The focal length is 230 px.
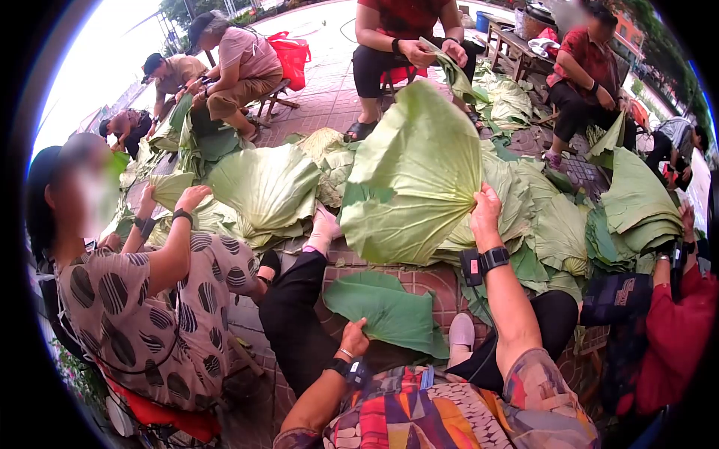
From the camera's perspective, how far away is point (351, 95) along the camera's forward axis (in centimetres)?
133.4

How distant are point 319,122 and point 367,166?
2.809ft

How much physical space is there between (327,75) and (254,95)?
770 mm

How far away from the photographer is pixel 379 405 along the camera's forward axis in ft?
0.821

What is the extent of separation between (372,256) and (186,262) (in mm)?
453

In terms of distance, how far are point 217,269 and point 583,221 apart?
1322 millimetres

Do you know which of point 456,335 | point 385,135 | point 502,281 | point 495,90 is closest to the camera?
point 502,281

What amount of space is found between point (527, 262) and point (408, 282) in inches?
16.93

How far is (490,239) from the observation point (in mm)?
394

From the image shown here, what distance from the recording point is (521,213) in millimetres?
693

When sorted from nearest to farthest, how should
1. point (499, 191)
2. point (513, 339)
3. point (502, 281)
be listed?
point (513, 339) → point (502, 281) → point (499, 191)

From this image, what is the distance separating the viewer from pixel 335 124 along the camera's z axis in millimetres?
1198

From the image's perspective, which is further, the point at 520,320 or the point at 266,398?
the point at 266,398

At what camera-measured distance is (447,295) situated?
714mm

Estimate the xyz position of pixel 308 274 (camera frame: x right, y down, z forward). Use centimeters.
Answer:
(-19.2, 14.6, 62.0)

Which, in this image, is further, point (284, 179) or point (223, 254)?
point (284, 179)

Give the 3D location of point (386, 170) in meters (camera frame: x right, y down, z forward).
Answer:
(0.024, -0.126, 0.534)

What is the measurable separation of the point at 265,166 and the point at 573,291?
1325 mm

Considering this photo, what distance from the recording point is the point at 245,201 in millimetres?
845

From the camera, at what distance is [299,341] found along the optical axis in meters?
0.440

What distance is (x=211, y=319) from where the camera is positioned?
1.320ft

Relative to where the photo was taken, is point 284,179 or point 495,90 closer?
point 284,179

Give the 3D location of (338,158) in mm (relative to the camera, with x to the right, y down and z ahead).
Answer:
(-158, -272, 937)
